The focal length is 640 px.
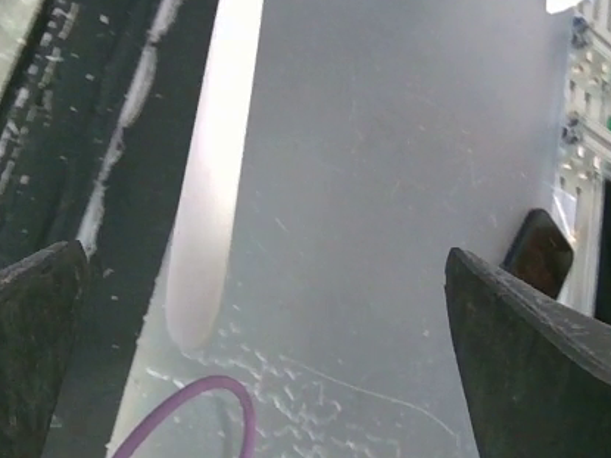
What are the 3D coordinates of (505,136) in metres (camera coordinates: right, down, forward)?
(0.196, -0.092, 0.624)

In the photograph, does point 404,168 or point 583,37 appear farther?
point 583,37

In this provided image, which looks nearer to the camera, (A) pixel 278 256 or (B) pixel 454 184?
(A) pixel 278 256

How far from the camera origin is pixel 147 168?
409mm

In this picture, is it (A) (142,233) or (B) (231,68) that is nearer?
(B) (231,68)

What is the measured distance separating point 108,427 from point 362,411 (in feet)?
0.643

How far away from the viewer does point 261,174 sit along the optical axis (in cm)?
45.9

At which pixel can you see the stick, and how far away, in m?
(221, 94), 0.130 m

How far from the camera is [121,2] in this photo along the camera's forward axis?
411mm

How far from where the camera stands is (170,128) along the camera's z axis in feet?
1.378

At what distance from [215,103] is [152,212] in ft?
0.950

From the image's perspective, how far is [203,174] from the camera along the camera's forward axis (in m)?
0.138

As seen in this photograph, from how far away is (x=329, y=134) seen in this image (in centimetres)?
49.8

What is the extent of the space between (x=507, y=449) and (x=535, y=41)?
0.640 metres

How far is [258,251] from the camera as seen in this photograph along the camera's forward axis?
45.2 cm

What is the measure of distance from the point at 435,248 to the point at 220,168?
438 millimetres

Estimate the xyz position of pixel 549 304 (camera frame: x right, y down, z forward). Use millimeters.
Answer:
(41, 12, 108)

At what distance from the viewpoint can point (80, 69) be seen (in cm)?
39.3
